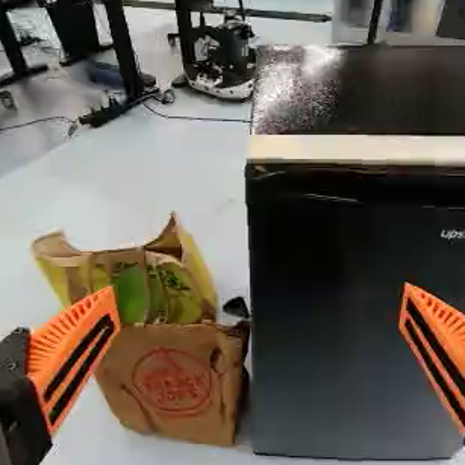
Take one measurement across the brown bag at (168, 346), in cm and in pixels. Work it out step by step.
Real span ~ 52.9 cm
Endpoints: (121, 250), (217, 444)
Span in pixels = sqrt((217 - 121)**2 + (444 - 250)**2) = 216 px
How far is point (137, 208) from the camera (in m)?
1.547
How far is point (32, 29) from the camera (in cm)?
377.5
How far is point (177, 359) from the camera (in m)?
0.764
